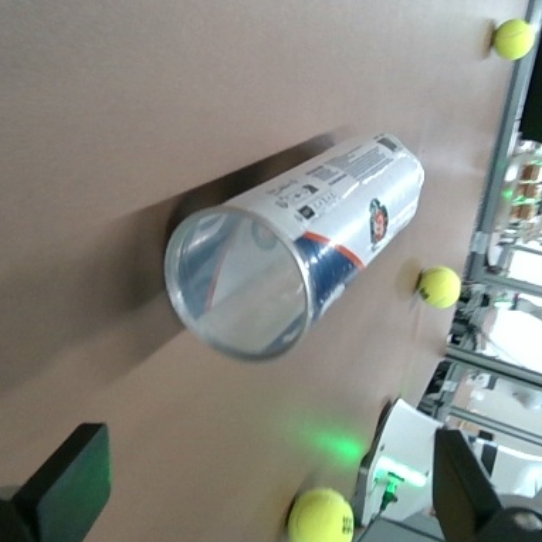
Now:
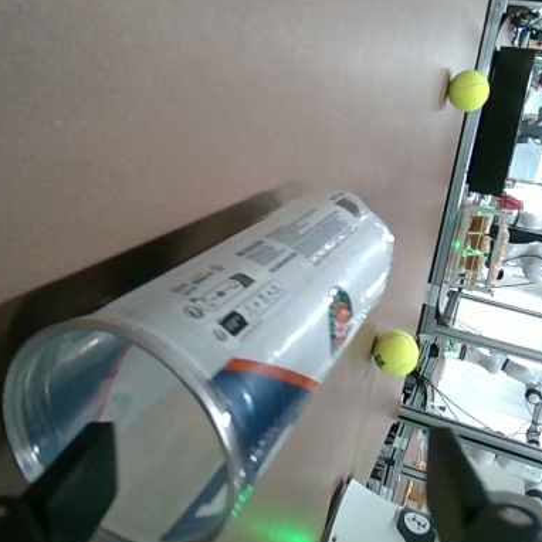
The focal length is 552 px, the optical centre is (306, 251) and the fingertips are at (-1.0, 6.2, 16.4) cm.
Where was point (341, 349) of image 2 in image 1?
[380, 245]
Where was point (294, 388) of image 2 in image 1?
[345, 259]
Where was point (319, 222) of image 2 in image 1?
[364, 154]
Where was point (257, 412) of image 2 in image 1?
[322, 268]
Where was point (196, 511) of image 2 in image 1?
[282, 338]
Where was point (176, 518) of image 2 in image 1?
[269, 342]
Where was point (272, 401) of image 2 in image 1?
[331, 263]
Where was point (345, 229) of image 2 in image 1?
[383, 160]
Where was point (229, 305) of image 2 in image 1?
[303, 202]
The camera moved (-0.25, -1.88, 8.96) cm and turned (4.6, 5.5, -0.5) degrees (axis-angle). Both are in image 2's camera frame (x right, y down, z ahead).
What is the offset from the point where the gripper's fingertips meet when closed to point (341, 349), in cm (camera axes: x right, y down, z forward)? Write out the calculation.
Match in image 1: (380, 245)
Lens distortion: small
Without the rotation = (380, 245) rotated by (-4.6, -5.5, 0.5) degrees = (327, 290)
Shift in y = 290 - 349 = -59 px
Pixels from centre = 290 - 251 = 39 px
Depth = (focal length · move down - pixels from centre · move ahead) / shift = (552 · (-1.88) - 39 · 8.96) / (-59) = (-1037.76 - 349.44) / (-59) = -1387.2 / (-59) = 23.5 cm
Right of the camera = (x - centre x) · depth / focal length = (341 - 306) · 23.5 / 552 = 1.5 cm
Down from the camera = (y - centre y) · depth / focal length = (349 - 251) · 23.5 / 552 = 4.2 cm
Offset = (right, down, depth) - fingertips = (1.5, 4.2, 23.5) - (-1.0, 6.2, 16.4) = (2.5, -2.0, 7.1) cm
Between the fingers? no
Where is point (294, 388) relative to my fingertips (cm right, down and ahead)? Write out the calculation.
Match in image 1: (345, 259)
Lens distortion: small
Without the rotation = (345, 259) rotated by (-4.6, -5.5, 0.5) degrees = (292, 304)
Shift in y = 304 - 388 = -84 px
Pixels from centre = 304 - 251 = 53 px
Depth = (focal length · move down - pixels from centre · move ahead) / shift = (552 · (-1.88) - 53 · 8.96) / (-84) = (-1037.76 - 474.88) / (-84) = -1512.64 / (-84) = 18.0 cm
Right of the camera = (x - centre x) · depth / focal length = (294 - 306) · 18.0 / 552 = -0.4 cm
Down from the camera = (y - centre y) · depth / focal length = (388 - 251) · 18.0 / 552 = 4.5 cm
Offset = (right, down, depth) - fingertips = (-0.4, 4.5, 18.0) - (-1.0, 6.2, 16.4) = (0.6, -1.7, 1.6) cm
Between the fingers? no
